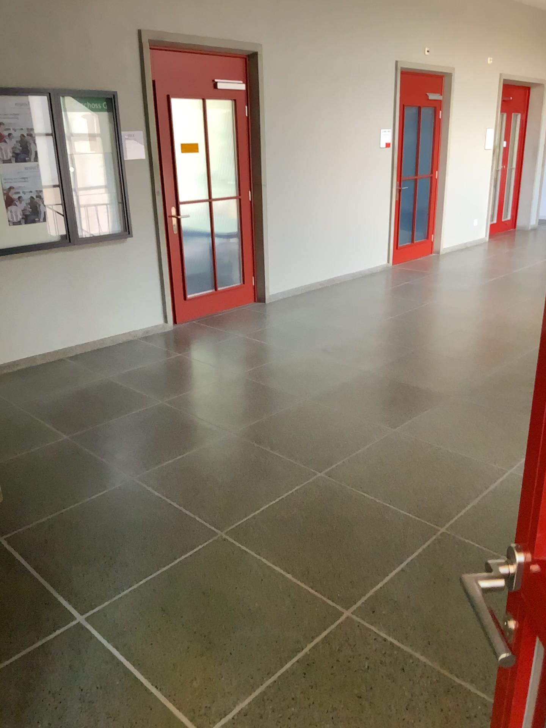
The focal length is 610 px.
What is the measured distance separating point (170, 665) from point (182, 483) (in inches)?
44.3

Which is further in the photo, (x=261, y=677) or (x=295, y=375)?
(x=295, y=375)

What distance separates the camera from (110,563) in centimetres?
245

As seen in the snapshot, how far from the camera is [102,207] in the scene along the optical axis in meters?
4.88

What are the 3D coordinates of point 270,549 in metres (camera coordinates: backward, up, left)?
(-2.52, -0.80, 0.01)

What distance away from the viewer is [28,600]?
2260mm

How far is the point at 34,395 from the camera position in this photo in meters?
4.12

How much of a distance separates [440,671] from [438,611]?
0.26m

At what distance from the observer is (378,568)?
7.83 ft

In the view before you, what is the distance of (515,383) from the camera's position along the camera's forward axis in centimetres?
413

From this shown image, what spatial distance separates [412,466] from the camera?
314 cm

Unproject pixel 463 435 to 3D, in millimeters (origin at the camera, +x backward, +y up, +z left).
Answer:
(-3441, -450, -1090)

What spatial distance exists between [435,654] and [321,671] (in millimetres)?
381

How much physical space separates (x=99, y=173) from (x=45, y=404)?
6.38 ft

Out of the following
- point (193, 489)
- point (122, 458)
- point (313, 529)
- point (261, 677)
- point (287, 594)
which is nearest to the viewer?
point (261, 677)

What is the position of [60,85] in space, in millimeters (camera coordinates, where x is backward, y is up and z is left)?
(-4445, 1988, 1557)

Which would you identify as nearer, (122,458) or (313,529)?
(313,529)

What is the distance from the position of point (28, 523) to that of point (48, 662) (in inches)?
33.7

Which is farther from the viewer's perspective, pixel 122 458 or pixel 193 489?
pixel 122 458

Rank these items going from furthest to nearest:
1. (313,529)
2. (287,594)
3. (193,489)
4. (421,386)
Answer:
(421,386) > (193,489) > (313,529) > (287,594)

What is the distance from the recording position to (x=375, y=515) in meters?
2.73

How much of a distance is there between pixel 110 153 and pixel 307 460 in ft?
10.1

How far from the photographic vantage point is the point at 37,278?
4672 mm
